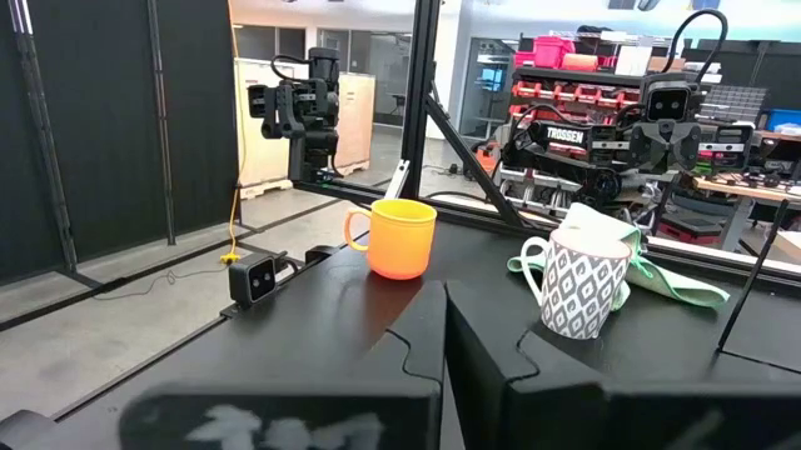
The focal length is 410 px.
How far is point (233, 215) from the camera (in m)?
2.876
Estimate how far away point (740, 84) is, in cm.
338.9
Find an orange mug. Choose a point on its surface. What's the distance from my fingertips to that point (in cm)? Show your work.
Where the fingertips would meet: pixel (439, 297), depth ~ 10.9 cm
Orange mug: pixel (402, 236), depth ~ 50.8 cm
Ahead = object depth - fingertip depth = 50.8 - 10.9 = 39.9 cm
Right of the fingertips ~ -0.8 cm
Down from the fingertips ~ -0.8 cm
Distance = sqrt(ahead**2 + right**2 + down**2) = sqrt(39.9**2 + (-0.8)**2 + (-0.8)**2) = 39.9 cm
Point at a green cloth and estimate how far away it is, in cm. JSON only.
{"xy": [655, 279], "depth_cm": 56.8}
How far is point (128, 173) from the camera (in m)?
2.175
